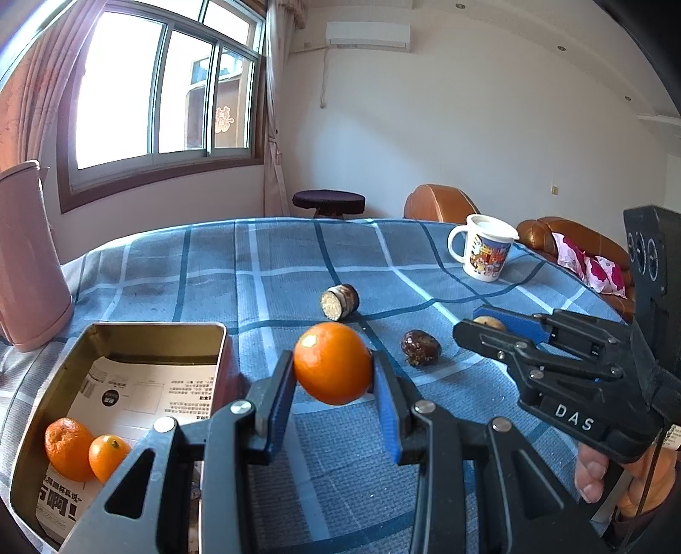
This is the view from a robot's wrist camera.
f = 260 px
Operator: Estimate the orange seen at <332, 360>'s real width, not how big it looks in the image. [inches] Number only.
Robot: 1.3
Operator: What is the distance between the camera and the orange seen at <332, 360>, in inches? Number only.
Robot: 4.0
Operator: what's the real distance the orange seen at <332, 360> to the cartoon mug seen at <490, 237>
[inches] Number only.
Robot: 14.9
